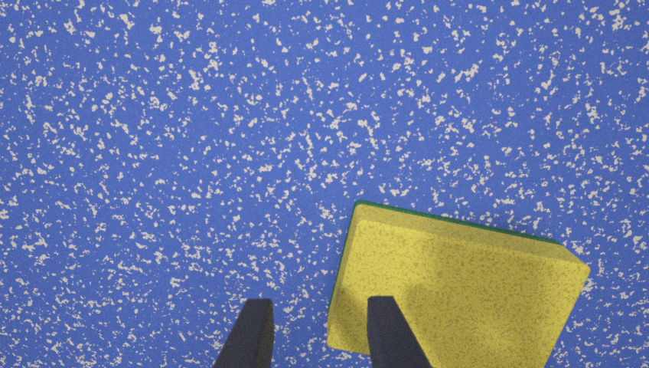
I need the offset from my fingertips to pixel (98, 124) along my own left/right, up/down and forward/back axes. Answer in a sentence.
The move that takes the tool tip to pixel (98, 124), in its own frame, is 10.6 centimeters to the left, 3.9 centimeters up and 9.7 centimeters forward.
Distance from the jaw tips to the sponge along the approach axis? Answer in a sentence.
Only counting the approach direction, the sponge is forward of the fingertip plane by 6.1 centimeters.
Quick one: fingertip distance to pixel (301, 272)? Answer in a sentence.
Right now, pixel (301, 272) is 10.2 centimeters from the gripper tips.
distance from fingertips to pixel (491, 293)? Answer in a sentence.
The distance separating pixel (491, 293) from the fingertips is 10.5 centimeters.
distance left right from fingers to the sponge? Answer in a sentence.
To line the gripper up with the sponge, it needs to move 6.2 centimeters to the right.
